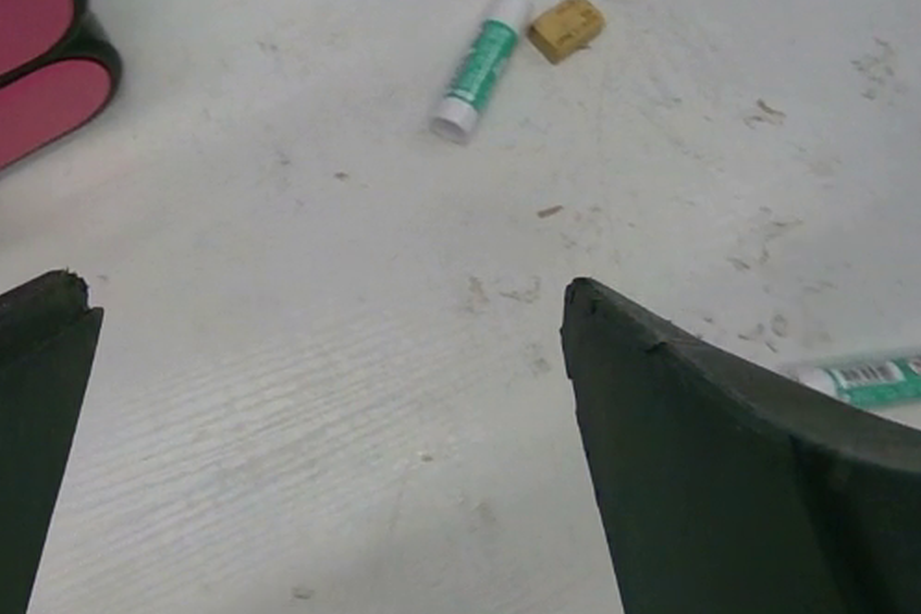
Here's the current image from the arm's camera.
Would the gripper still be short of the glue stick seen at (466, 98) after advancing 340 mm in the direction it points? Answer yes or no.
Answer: No
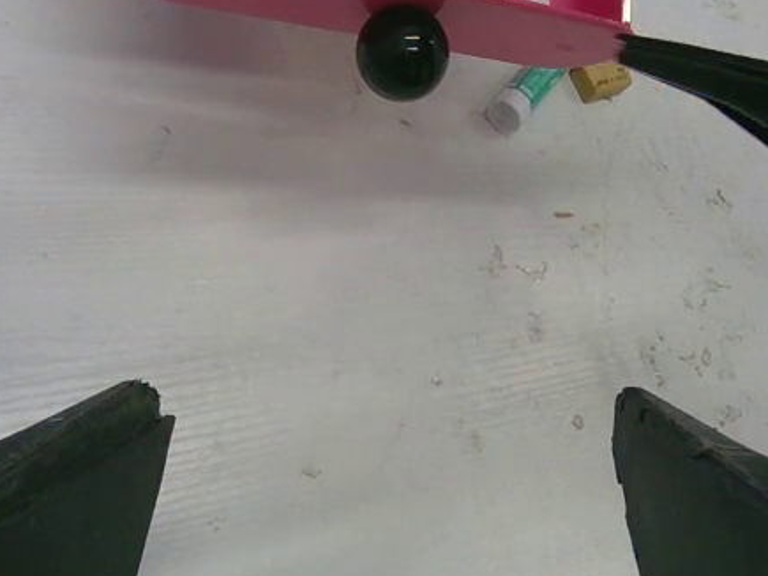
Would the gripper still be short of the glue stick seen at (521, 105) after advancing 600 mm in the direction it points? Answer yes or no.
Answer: No
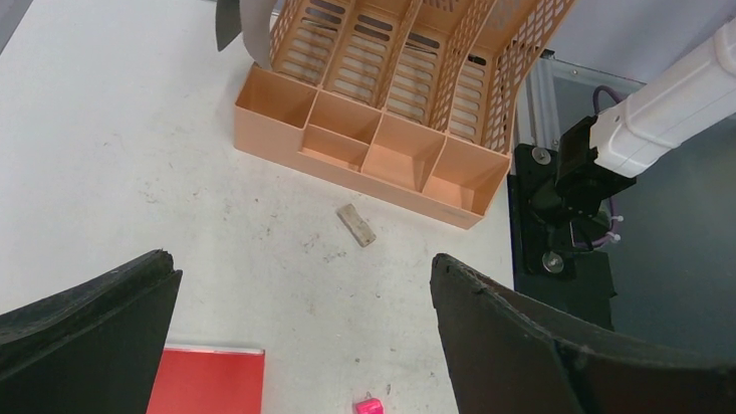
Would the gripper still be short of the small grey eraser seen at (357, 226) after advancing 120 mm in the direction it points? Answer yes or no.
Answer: Yes
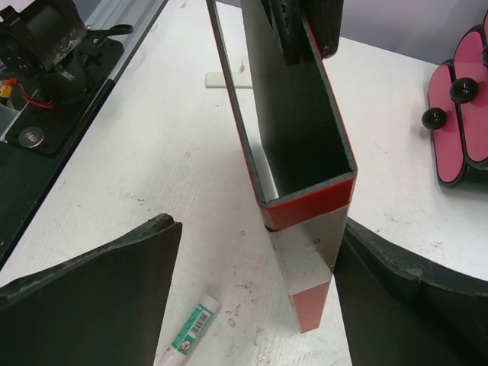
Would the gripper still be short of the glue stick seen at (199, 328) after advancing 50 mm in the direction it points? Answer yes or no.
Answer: No
